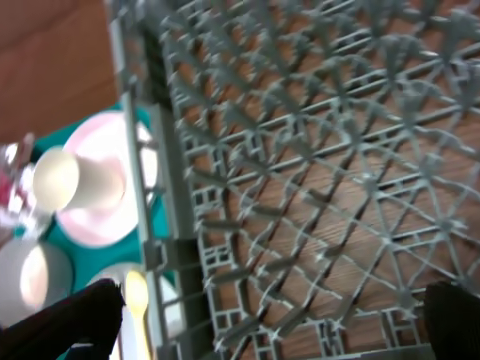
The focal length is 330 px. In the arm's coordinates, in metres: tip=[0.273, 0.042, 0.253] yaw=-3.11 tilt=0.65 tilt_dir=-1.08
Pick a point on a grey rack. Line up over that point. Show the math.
Grey rack: at (355, 150)
Going straight down, the gripper lands at: (351, 247)
Error right in the picture ≈ 0.006 m
Error up in the picture ≈ 0.101 m
Picture right, in the arm's axes = (cos(yaw), sin(yaw)) = (cos(-3.11), sin(-3.11)) = (-1.000, -0.032)
Picture up, in the arm's axes = (-sin(yaw), cos(yaw)) = (0.032, -1.000)
Move = error right × picture right + error up × picture up = 0.006 × (-1.000, -0.032) + 0.101 × (0.032, -1.000) = (-0.003, -0.101) m
New position = tip + move = (0.273, 0.042) + (-0.003, -0.101) = (0.270, -0.059) m
Length of the move = √((-0.003)² + (-0.101)²) = 0.101 m
Lined up to begin with (within 0.02 m)? 0.101 ≥ 0.02, so no
